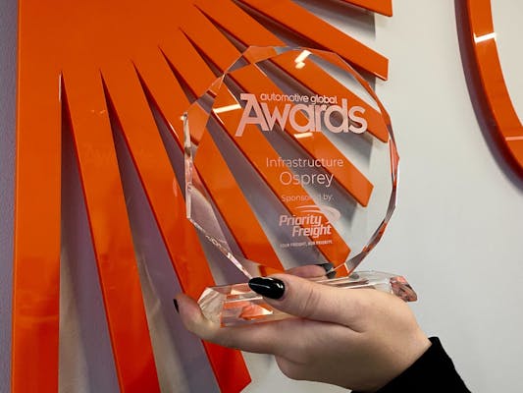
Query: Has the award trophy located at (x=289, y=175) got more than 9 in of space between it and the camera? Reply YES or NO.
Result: YES
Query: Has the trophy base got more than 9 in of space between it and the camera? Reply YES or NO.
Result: YES
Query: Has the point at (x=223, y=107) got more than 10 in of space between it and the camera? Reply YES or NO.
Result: YES
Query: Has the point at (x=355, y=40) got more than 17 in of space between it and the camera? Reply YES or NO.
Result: YES
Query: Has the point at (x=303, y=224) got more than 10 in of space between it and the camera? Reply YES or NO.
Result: YES
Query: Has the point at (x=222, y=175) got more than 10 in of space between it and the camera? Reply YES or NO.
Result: YES
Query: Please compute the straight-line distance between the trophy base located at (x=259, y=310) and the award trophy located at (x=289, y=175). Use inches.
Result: 3.8 in
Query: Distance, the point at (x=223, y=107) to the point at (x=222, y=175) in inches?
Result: 1.8 in
